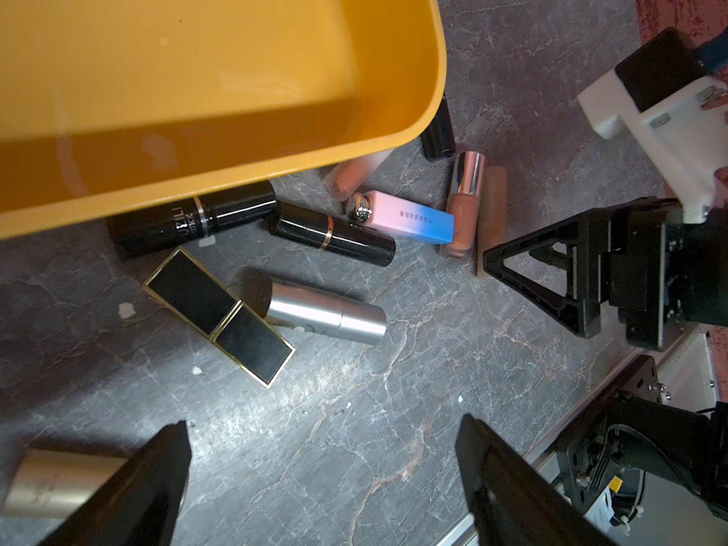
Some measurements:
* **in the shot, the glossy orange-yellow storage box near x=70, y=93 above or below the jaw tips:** Above.
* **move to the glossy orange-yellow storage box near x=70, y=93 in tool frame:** 112 mm left, 82 mm up and 96 mm forward.
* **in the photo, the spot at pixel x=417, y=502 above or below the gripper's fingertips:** Below.
